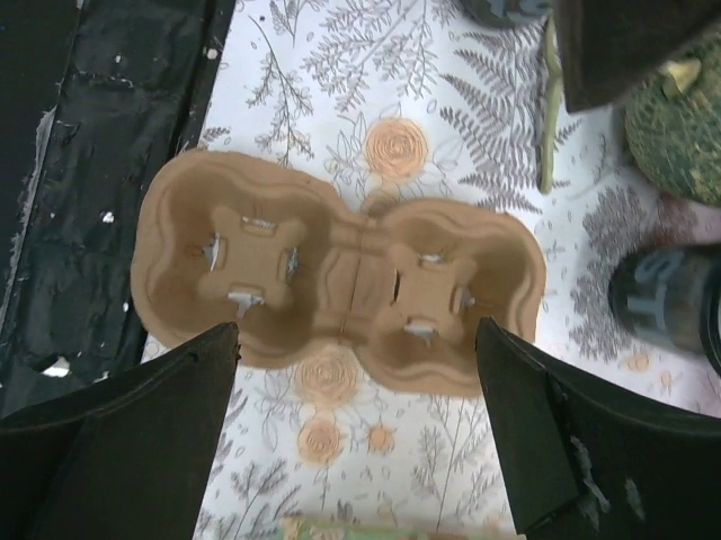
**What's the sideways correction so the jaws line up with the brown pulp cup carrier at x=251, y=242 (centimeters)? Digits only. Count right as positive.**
-6.3

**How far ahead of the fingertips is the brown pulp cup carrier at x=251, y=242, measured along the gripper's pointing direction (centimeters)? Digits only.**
10.0

